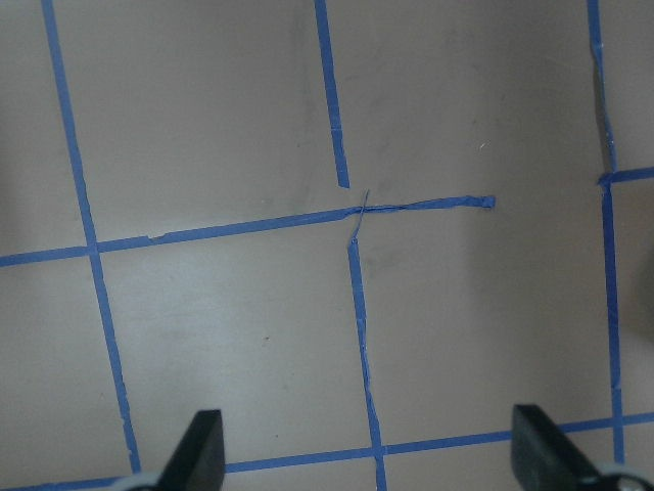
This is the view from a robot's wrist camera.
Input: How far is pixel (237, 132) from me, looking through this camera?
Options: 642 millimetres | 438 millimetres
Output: 438 millimetres
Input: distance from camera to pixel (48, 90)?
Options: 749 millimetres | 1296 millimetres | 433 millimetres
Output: 433 millimetres
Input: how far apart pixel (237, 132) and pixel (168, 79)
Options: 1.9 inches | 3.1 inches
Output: 3.1 inches
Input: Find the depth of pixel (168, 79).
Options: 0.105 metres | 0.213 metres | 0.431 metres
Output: 0.431 metres
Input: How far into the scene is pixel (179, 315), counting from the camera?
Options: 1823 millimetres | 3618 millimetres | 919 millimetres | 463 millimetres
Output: 463 millimetres
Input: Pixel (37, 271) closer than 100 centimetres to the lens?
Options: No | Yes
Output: Yes
